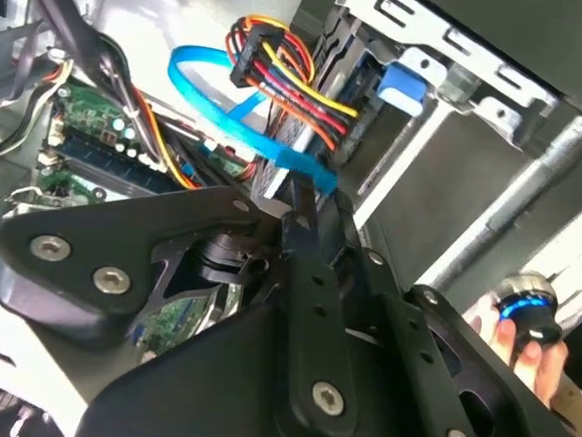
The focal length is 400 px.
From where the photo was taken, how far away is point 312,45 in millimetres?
264

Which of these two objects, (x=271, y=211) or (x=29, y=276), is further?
(x=271, y=211)

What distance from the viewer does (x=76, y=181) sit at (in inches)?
13.17

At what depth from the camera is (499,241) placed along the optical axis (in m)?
0.165

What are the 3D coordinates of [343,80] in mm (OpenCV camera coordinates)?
(21, -54, 157)

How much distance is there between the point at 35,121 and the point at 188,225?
287mm

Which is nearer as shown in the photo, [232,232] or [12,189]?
[232,232]

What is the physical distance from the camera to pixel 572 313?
1.438ft

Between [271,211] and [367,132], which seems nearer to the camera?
[271,211]

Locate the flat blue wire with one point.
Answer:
(239,112)

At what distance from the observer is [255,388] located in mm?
66

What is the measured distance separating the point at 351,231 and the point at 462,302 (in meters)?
0.083

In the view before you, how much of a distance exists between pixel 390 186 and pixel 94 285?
0.135 meters

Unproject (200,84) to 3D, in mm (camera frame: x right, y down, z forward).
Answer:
(-69, -102, 304)

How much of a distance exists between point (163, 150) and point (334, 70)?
137 mm

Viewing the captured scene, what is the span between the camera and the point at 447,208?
229 millimetres

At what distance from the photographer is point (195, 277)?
106 millimetres

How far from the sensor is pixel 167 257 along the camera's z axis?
0.089m
